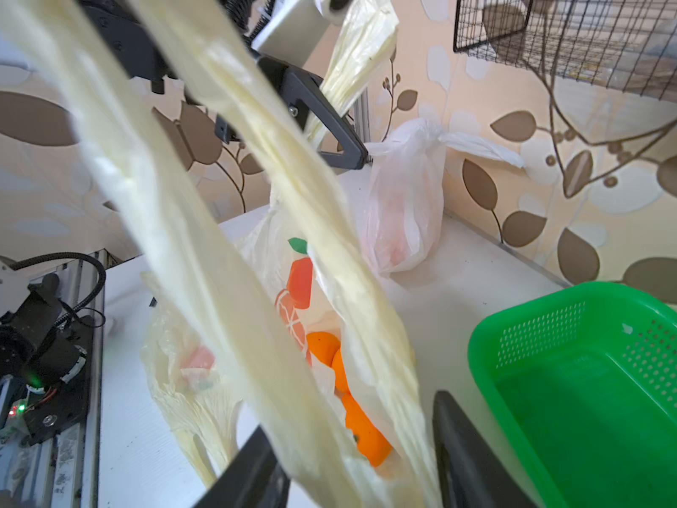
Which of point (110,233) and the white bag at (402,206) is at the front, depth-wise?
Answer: the white bag at (402,206)
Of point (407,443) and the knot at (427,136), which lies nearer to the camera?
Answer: point (407,443)
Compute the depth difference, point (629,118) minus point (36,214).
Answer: roughly -12.2 inches
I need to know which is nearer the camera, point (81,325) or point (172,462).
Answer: point (172,462)
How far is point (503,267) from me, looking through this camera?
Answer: roughly 20.6 inches
